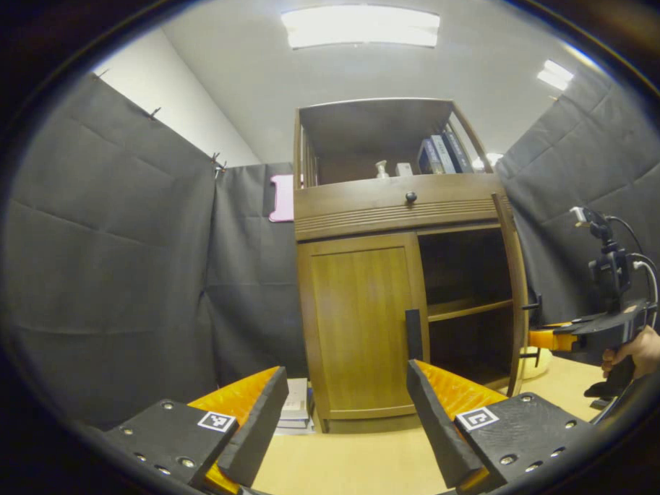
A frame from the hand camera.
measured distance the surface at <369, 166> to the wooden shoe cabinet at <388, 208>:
51 cm
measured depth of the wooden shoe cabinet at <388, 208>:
56 cm
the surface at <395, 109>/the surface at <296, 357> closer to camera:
the surface at <395, 109>
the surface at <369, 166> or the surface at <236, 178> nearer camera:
the surface at <369, 166>
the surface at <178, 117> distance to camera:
119 cm
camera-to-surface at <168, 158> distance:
93 cm
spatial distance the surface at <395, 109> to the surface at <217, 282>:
123 cm
